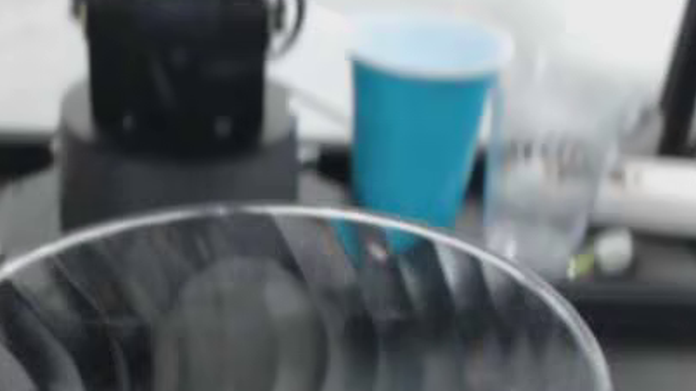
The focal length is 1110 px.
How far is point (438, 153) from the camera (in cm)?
61.0
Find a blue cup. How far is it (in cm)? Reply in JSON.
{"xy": [425, 70], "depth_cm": 58.1}
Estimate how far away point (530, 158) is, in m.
0.61
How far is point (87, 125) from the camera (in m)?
0.54
